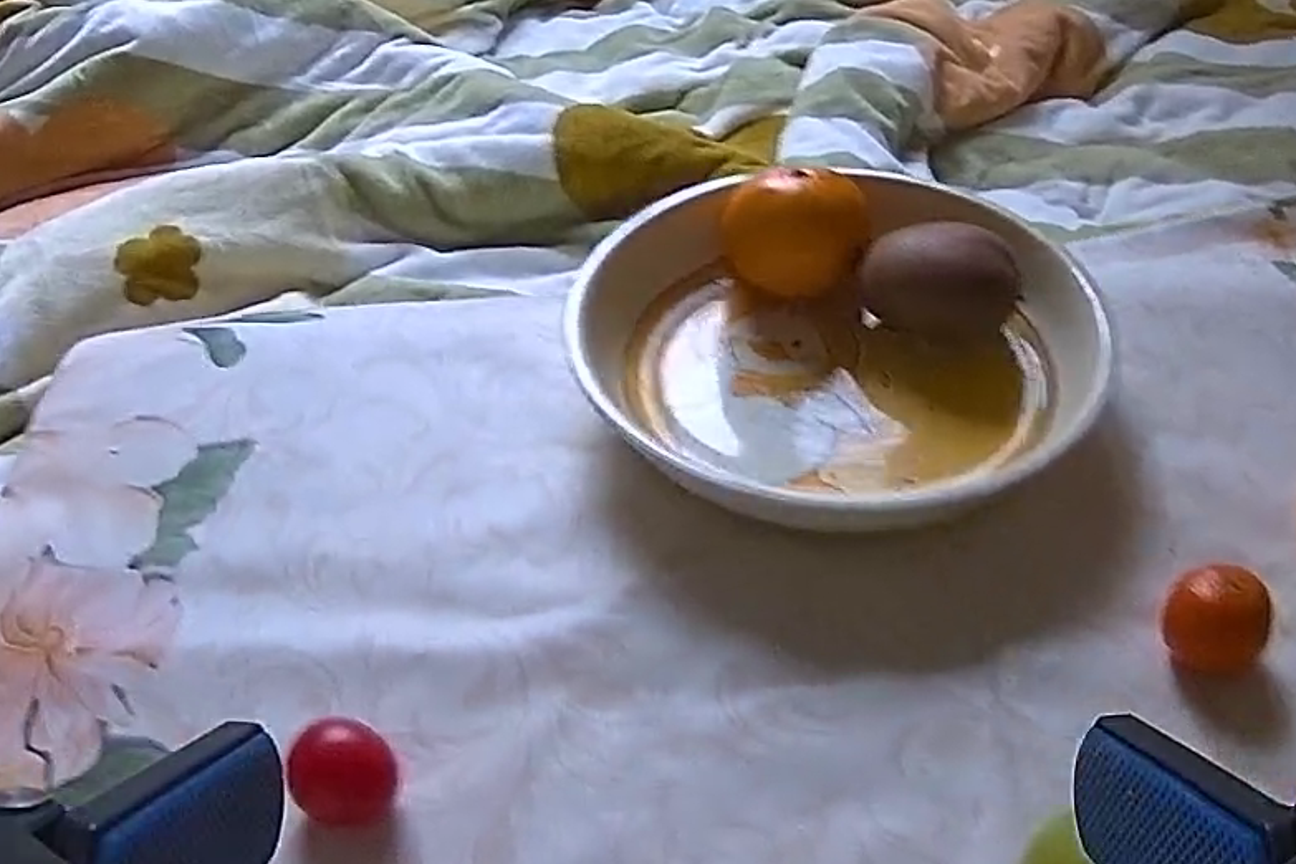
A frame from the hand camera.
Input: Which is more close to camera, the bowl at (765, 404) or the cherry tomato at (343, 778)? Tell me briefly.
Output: Looks like the cherry tomato.
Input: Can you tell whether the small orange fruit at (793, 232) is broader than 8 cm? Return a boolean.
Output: False
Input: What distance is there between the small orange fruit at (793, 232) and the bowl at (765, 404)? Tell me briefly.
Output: Approximately 6.7 cm.
